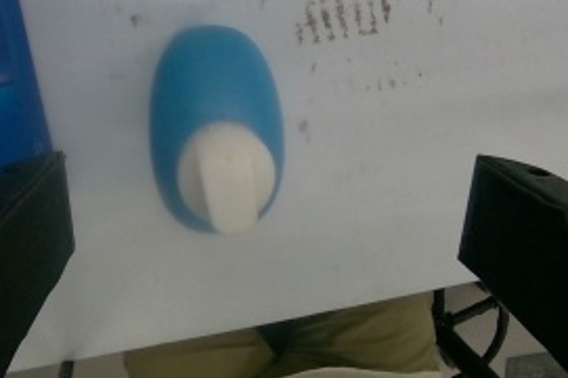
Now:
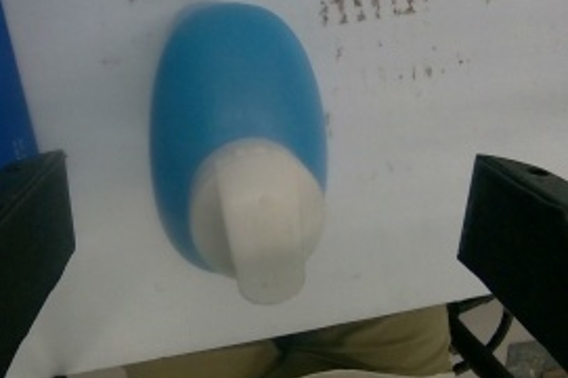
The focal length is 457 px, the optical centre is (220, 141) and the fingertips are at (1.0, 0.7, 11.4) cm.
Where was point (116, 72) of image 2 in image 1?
[121, 85]
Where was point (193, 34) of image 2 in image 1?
[187, 53]
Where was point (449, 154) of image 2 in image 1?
[414, 155]
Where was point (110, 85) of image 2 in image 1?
[116, 96]
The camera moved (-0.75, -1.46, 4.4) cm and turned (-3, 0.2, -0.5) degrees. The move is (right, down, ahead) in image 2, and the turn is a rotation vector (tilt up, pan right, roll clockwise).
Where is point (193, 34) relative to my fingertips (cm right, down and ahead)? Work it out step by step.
In image 1: (187, 53)
Lens distortion: small
With the camera's turn undone = (187, 53) rotated by (3, -0.2, 0.5) degrees = (186, 28)
Disparity in x = 186 - 193 = -7 px, too small to triangulate
Depth by eye ≈ 26.1 cm
Right of the camera = (x - centre x) · depth / focal length = (193 - 220) · 26.1 / 457 = -1.5 cm
Down from the camera = (y - centre y) · depth / focal length = (34 - 141) · 26.1 / 457 = -6.1 cm
From the fingertips = (right, down, depth) - fingertips = (-1.5, -6.1, 26.1) - (1.0, 0.7, 11.4) = (-2.5, -6.8, 14.7) cm
If I closed now, would that point be between the fingertips? no
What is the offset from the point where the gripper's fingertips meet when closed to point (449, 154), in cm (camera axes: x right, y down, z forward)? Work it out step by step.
In image 1: (414, 155)
Lens distortion: small
With the camera's turn undone = (414, 155) rotated by (3, -0.2, 0.5) degrees = (412, 133)
Disparity in x = 412 - 449 = -37 px
Pixels from centre = 412 - 220 = 192 px
Depth = (focal length · move right - pixels from centre · move ahead) / disparity = (457 · (-0.75) - 192 · 4.4) / (-37) = (-342.75 - 844.8) / (-37) = -1187.55 / (-37) = 32.1 cm
Right of the camera ≈ 16.2 cm
Down from the camera ≈ 0.9 cm
From the fingertips = (right, down, depth) - fingertips = (16.2, 0.9, 32.1) - (1.0, 0.7, 11.4) = (15.2, 0.2, 20.7) cm
If I closed now, would that point be between the fingertips? no
